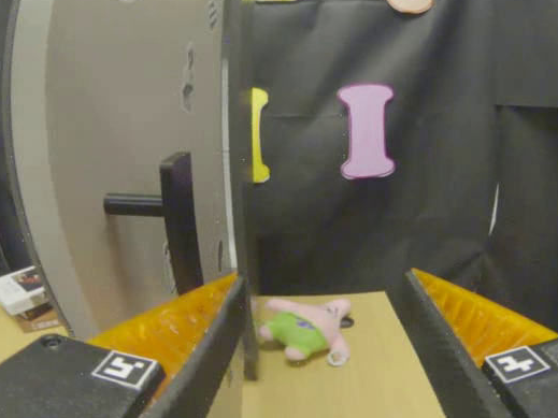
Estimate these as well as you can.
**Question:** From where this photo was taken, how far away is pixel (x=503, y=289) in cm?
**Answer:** 94.1 centimetres

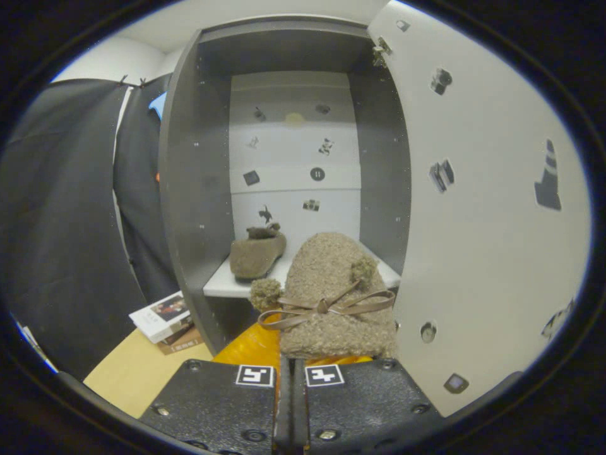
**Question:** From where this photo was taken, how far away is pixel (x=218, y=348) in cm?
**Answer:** 33.0 centimetres

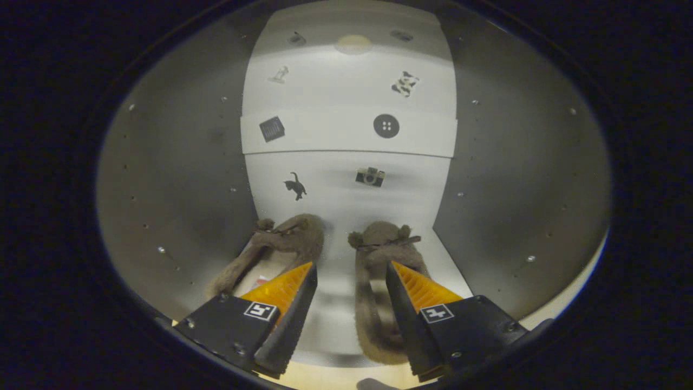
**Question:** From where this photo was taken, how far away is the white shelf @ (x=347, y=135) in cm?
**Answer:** 23.4 centimetres

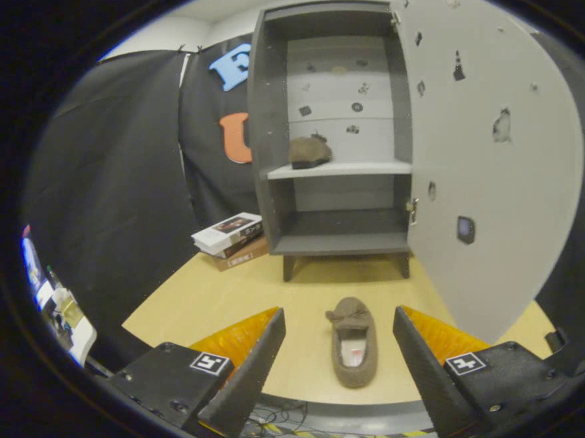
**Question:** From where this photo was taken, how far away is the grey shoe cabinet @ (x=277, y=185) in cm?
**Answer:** 60.8 centimetres

